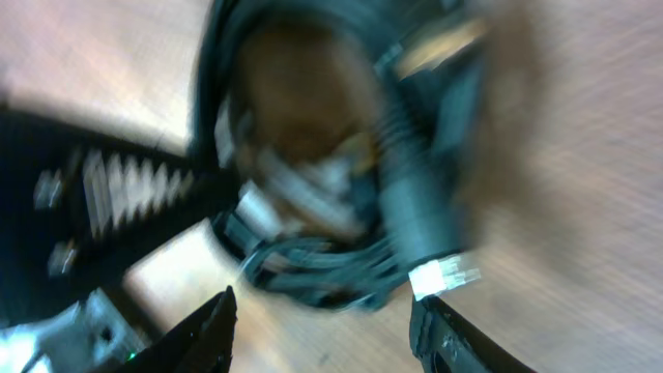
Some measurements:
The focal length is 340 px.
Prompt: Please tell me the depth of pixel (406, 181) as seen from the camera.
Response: The estimated depth of pixel (406, 181) from the camera is 9.9cm.

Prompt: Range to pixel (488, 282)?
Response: The distance between the camera and pixel (488, 282) comes out to 11.2cm.

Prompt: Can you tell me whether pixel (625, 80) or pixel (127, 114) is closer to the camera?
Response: Depth-wise, of pixel (625, 80) and pixel (127, 114), the nearer is pixel (625, 80).

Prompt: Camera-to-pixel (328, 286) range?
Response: Pixel (328, 286) appears at a camera distance of 14.8cm.

